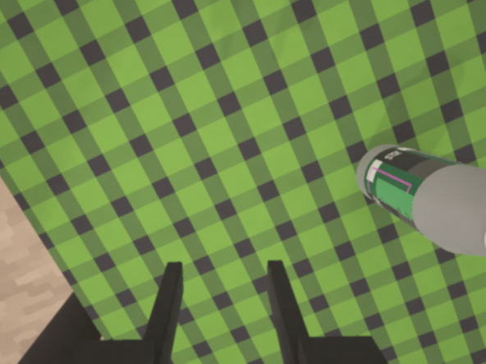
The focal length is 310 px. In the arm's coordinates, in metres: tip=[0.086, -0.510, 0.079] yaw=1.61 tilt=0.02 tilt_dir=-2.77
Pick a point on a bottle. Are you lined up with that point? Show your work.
Bottle: at (428, 195)
Spot straight below the gripper: (224, 171)
Error right in the image ~ 0.112 m
Error up in the image ~ 0.006 m (measured parallel to the ground, though from here the point appears below the landing spot)
Image right, in the arm's axes = (cos(yaw), sin(yaw)) = (cos(1.61), sin(1.61)) = (-0.039, 0.999)
Image up, in the arm's axes = (-sin(yaw), cos(yaw)) = (-0.999, -0.039)
Move = error right * image right + error up * image up = 0.112 * (-0.039, 0.999) + 0.006 * (-0.999, -0.039) = (-0.010, 0.112) m
Goal = tip + move = (0.086, -0.510) + (-0.010, 0.112) = (0.076, -0.398) m
Distance to move = sqrt((-0.010)**2 + 0.112**2) = 0.112 m
Lined up (within 0.02 m)? 0.112 >= 0.02, so no
